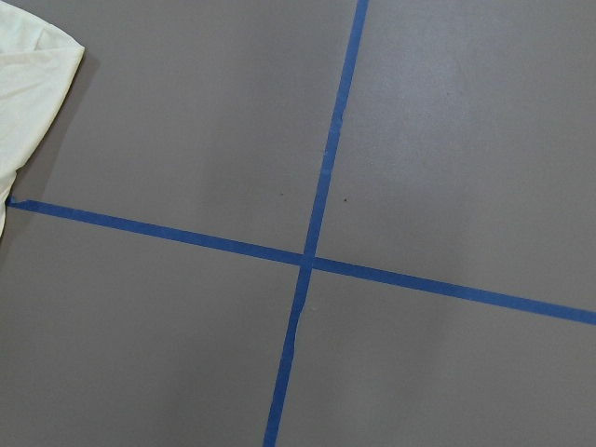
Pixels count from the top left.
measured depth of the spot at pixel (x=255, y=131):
38.2 cm
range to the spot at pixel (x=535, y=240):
35.2 cm
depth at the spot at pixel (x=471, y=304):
34.7 cm
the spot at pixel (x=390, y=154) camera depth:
37.1 cm
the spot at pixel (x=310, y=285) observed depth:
35.7 cm
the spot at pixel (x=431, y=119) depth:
37.4 cm
